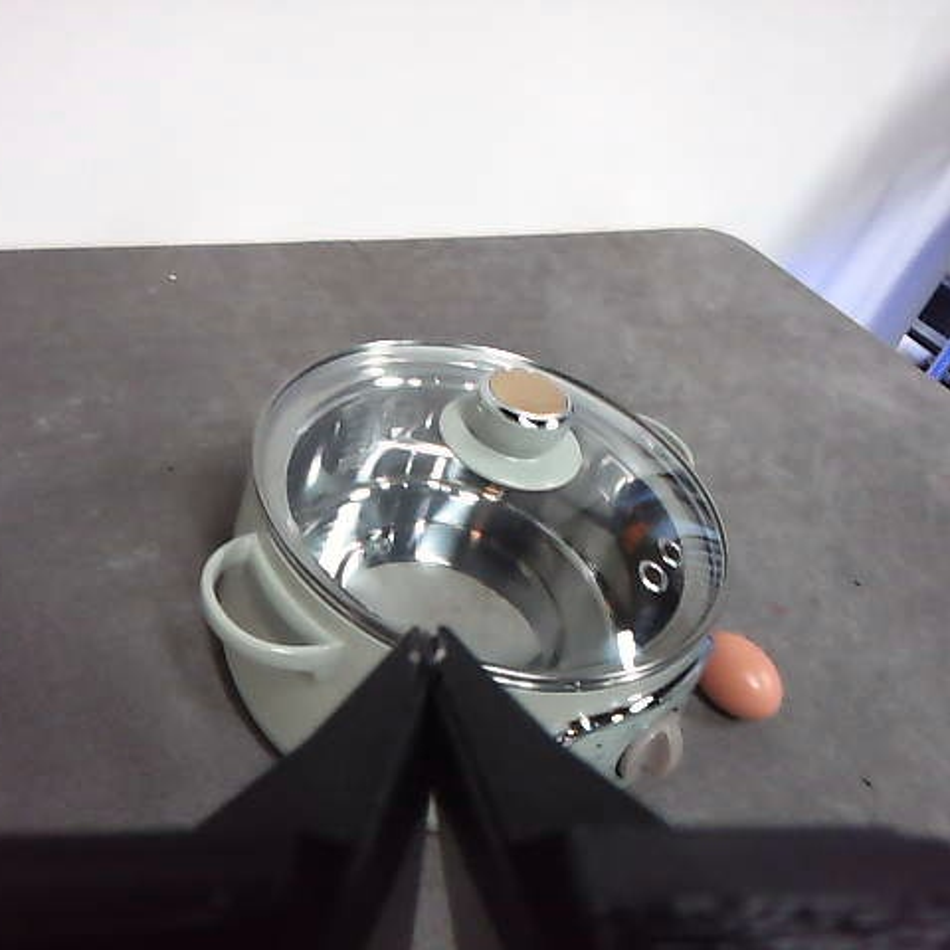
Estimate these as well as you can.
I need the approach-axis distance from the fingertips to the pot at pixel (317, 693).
21 cm
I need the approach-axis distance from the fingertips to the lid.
39 cm
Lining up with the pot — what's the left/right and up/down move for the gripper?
5 cm to the left and 15 cm down
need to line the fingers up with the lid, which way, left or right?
right
